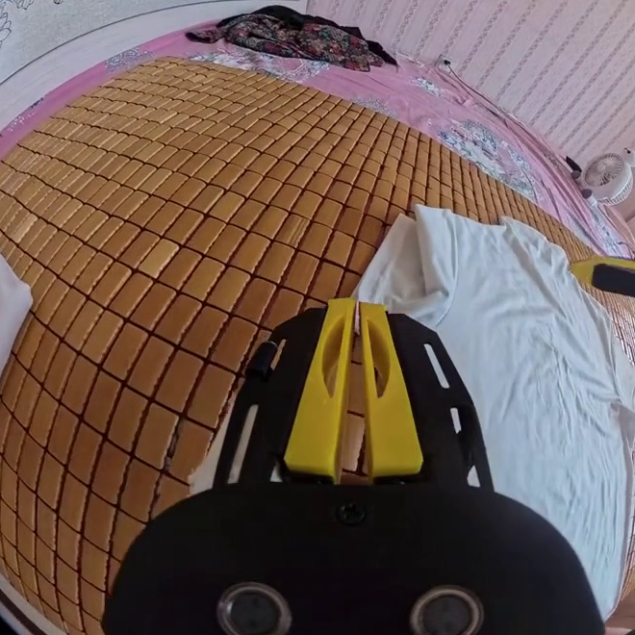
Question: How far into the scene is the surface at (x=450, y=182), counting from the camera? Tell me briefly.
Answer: Around 14.1 inches.

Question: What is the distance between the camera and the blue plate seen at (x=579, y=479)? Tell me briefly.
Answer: I can't find the blue plate in this picture.

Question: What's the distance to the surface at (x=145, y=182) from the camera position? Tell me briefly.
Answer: About 9.2 inches from the camera.

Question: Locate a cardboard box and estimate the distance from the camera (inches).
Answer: I can't find the cardboard box in this picture.

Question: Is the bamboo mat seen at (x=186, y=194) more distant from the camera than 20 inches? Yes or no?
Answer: No

